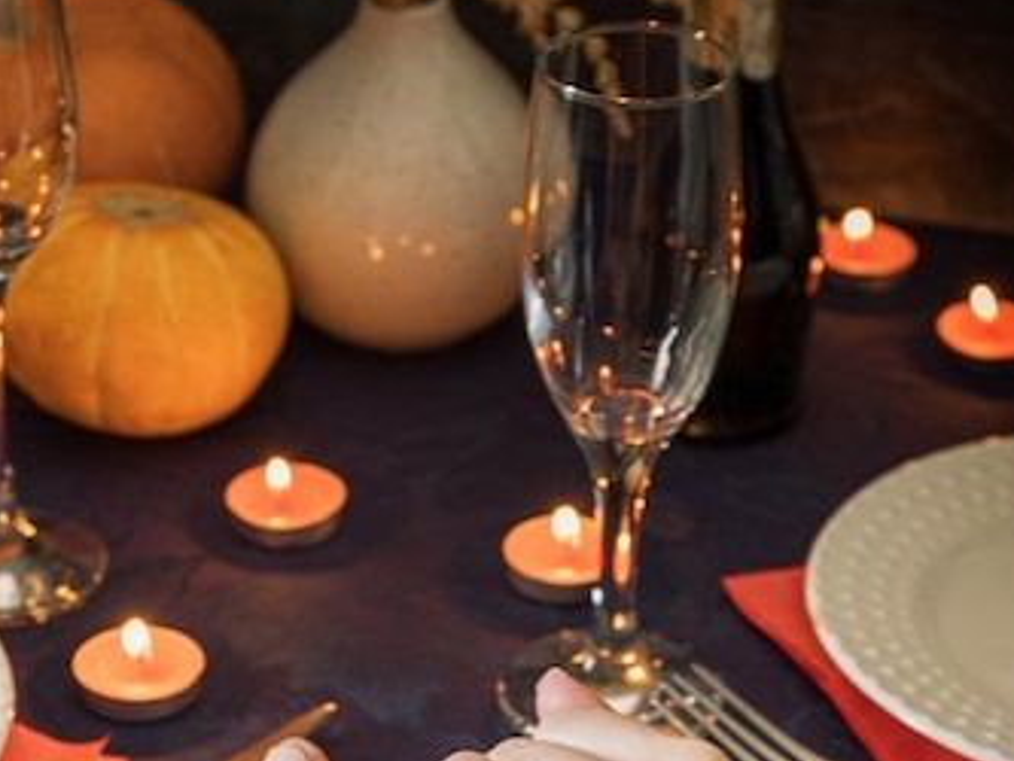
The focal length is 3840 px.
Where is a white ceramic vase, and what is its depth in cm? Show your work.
Location: (397, 181)
Edge pixels: (394, 10), (397, 348)
Apparent size = √((397 − 394)² + (348 − 10)²) = 338 px
Real size ≈ 11.4 cm
Depth = focal length × real size / apparent size = 3840 × 11.4 / 338 = 129.5 cm
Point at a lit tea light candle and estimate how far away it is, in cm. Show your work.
Location: (138, 671)
Edge pixels: (71, 671), (205, 668)
Apparent size = √((205 − 71)² + (671 − 668)²) = 134 px
Real size ≈ 3.9 cm
Depth = focal length × real size / apparent size = 3840 × 3.9 / 134 = 111.8 cm
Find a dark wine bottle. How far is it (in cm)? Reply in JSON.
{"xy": [771, 144], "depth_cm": 124.0}
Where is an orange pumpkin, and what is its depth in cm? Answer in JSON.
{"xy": [117, 92], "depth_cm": 137.2}
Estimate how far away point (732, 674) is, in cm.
114.6
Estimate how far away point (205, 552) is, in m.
1.209
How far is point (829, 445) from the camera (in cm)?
126.6
